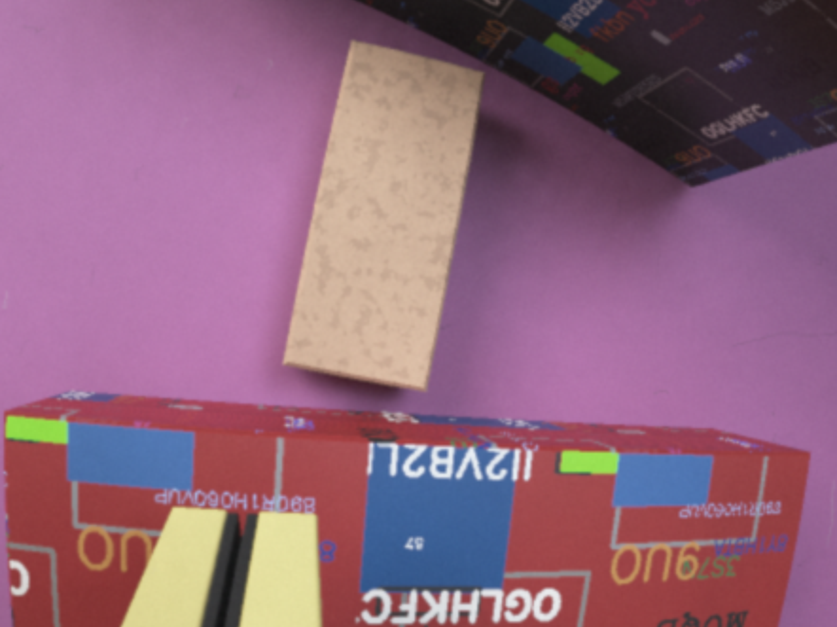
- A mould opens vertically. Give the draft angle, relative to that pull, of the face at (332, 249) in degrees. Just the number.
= 90
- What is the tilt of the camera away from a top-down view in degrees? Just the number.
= 11
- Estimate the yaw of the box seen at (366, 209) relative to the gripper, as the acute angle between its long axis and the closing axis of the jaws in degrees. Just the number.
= 80
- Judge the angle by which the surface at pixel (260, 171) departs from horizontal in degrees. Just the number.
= 0
